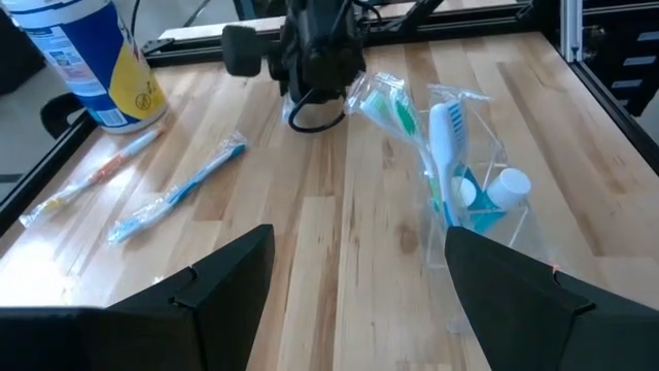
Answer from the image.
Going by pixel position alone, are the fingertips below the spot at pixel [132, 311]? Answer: No
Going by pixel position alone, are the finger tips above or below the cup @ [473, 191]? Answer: Below
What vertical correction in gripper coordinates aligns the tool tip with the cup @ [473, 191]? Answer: Down by 28 millimeters
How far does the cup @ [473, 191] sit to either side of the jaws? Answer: Right by 90 millimeters
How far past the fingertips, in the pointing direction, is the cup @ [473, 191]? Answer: 126 millimeters
